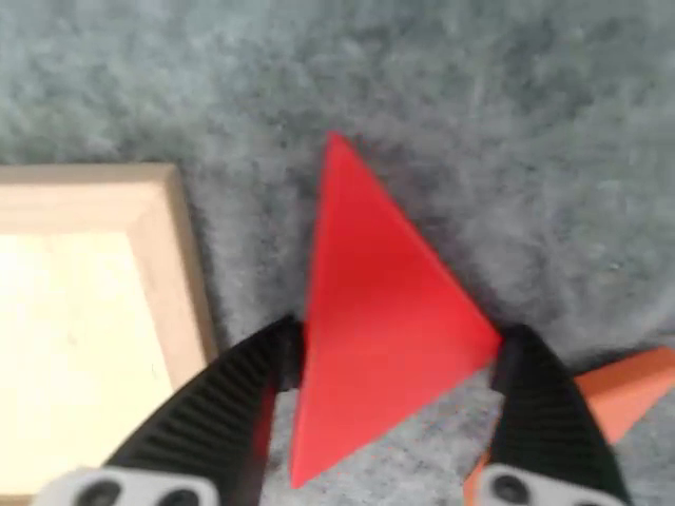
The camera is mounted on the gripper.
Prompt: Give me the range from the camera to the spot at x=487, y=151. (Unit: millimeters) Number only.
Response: 90

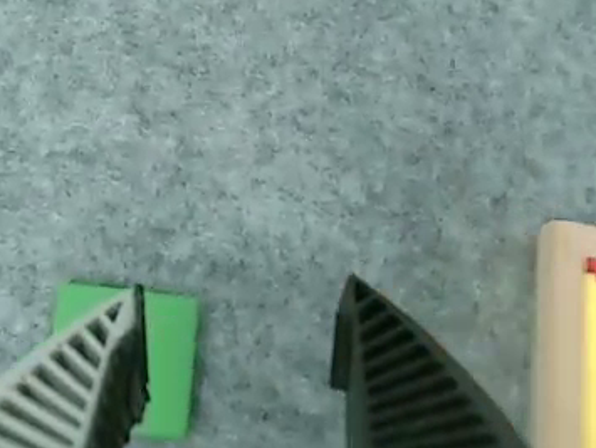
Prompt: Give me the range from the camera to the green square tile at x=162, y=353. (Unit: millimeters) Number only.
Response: 190

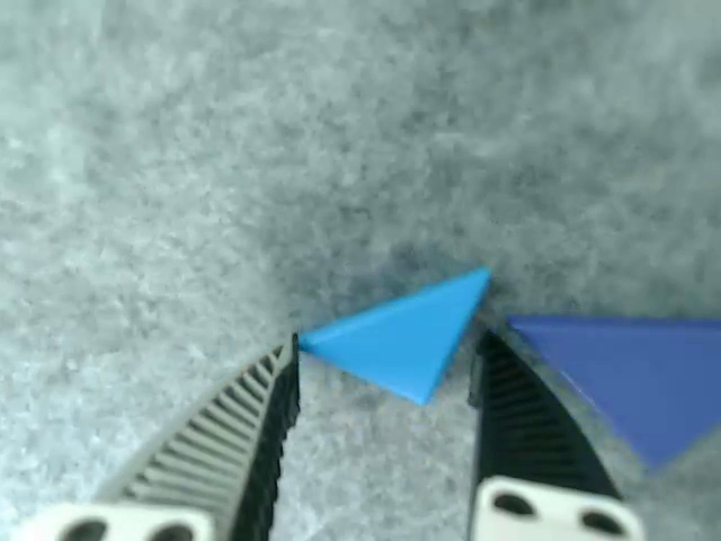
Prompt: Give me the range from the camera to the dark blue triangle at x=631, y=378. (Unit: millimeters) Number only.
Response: 115

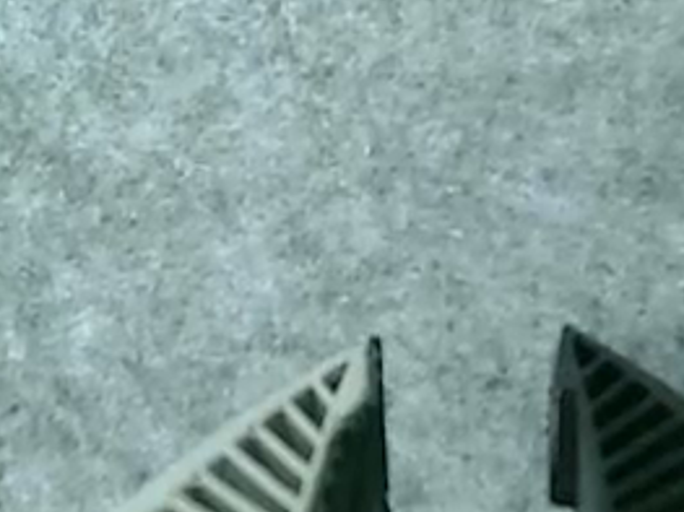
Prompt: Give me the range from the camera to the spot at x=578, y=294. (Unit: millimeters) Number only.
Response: 151

